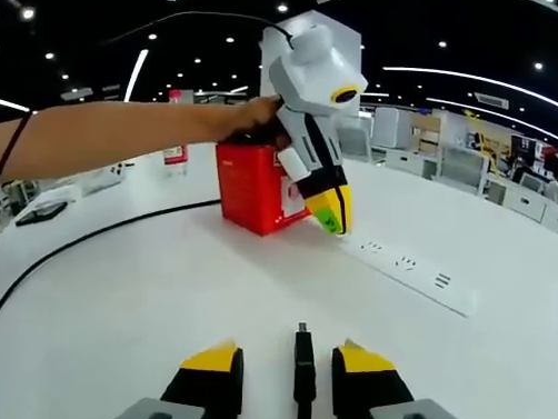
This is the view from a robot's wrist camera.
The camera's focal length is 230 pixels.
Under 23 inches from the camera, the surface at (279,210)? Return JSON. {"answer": true}
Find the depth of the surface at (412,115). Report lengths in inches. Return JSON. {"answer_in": 89.2}
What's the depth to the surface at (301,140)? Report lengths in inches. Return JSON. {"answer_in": 8.3}
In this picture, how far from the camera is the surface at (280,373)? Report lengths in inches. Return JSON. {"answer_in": 4.2}
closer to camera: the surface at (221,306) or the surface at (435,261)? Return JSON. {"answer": "surface at (221,306)"}
